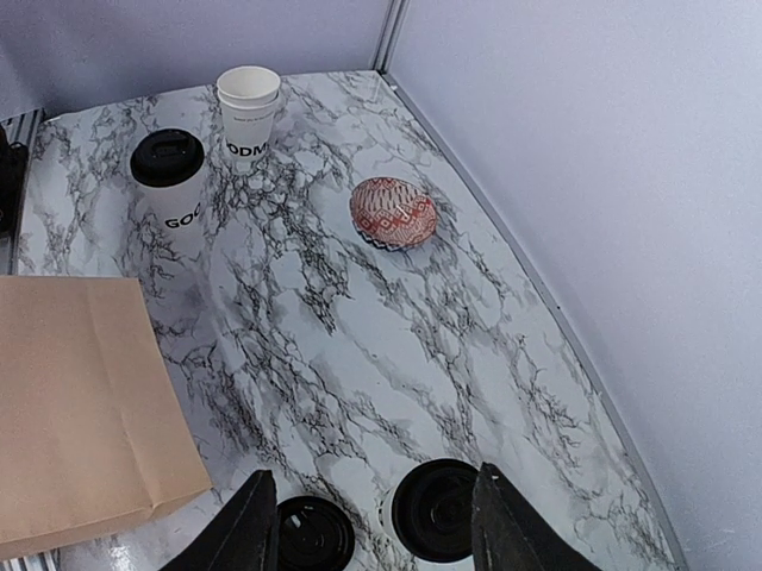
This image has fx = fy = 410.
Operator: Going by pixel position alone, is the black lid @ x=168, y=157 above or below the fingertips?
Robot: The black lid @ x=168, y=157 appears above the fingertips in the 2D image.
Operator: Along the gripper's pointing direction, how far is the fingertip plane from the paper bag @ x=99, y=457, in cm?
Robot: I'd say 8.9 cm.
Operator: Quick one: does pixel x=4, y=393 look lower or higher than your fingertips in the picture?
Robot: In the picture, pixel x=4, y=393 appears higher than the fingertips.
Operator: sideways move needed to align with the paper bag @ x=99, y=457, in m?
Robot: Approximately 0.190 m left.
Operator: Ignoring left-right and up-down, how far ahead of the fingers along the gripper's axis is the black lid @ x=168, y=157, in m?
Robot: 0.366 m.
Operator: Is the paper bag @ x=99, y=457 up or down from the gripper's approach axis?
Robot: It's down.
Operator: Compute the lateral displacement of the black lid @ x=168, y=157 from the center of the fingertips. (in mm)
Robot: I'd say 225 mm left.
